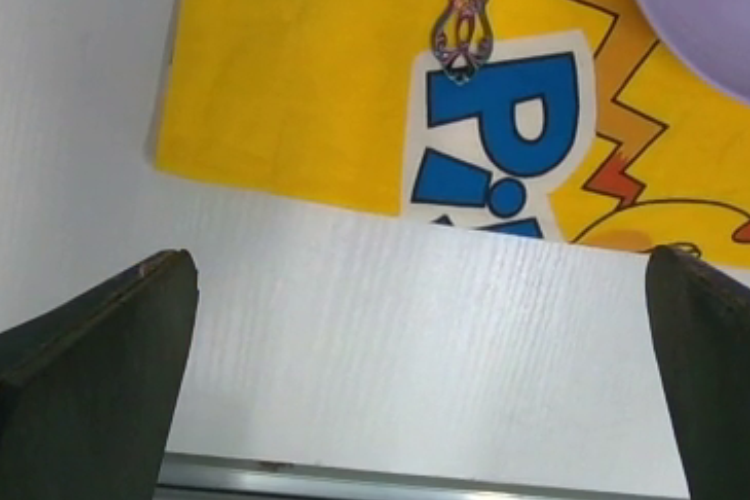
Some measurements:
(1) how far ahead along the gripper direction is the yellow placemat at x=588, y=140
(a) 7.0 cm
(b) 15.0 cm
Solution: b
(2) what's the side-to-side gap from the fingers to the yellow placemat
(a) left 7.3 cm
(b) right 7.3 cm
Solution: b
